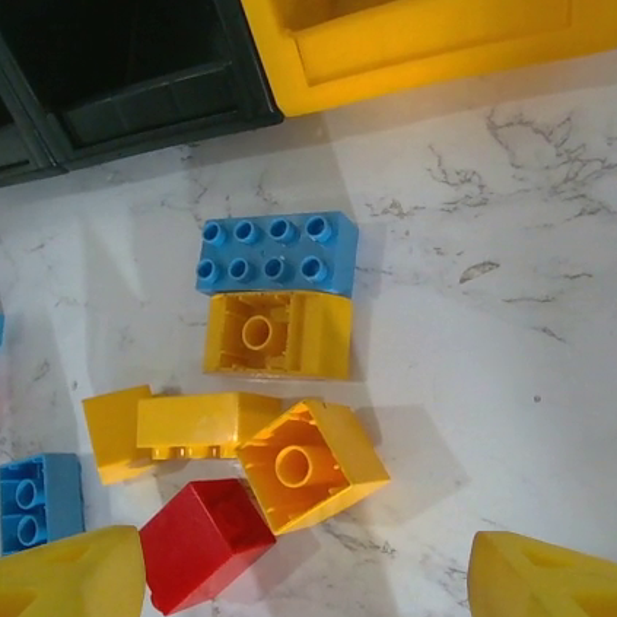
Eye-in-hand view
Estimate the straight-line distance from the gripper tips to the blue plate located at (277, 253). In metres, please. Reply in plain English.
0.150 m in a straight line.
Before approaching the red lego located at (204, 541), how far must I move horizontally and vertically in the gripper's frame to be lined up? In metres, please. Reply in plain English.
Shift 0.036 m to the left and 0.079 m down.
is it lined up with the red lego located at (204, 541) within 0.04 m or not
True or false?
false
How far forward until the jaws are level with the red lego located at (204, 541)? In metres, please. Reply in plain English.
About 0.084 m, forward only.
